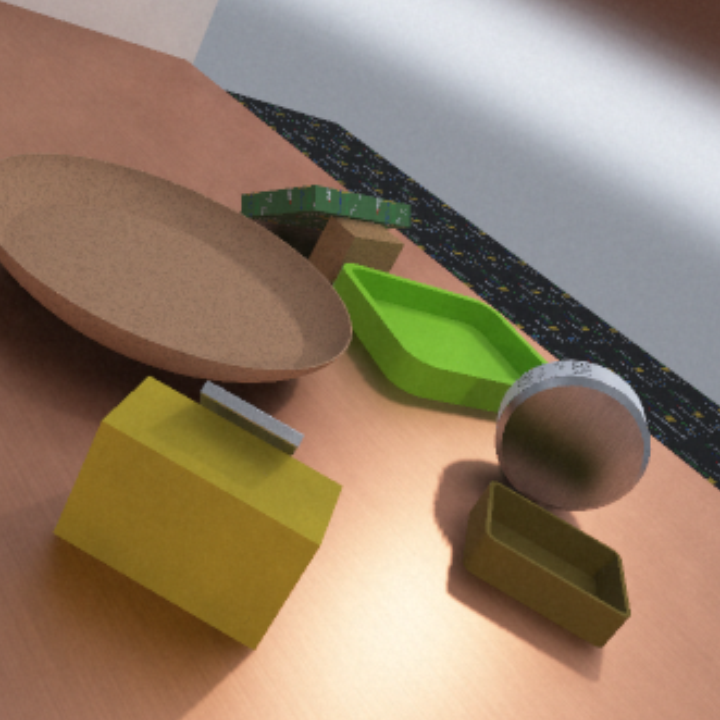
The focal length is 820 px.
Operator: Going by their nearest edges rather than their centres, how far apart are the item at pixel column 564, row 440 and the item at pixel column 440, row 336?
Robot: Around 44 mm
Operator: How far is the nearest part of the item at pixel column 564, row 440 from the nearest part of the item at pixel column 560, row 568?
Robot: Around 43 mm
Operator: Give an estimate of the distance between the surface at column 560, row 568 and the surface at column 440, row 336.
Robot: Around 249 mm
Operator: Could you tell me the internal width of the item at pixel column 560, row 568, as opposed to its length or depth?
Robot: Around 52 mm
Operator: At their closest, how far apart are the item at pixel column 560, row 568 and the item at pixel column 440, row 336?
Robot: Around 109 mm
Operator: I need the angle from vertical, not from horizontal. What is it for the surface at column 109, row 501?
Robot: Around 0 degrees
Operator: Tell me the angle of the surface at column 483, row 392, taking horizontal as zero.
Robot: Around 89 degrees
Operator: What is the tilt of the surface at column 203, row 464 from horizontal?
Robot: Around 1 degree
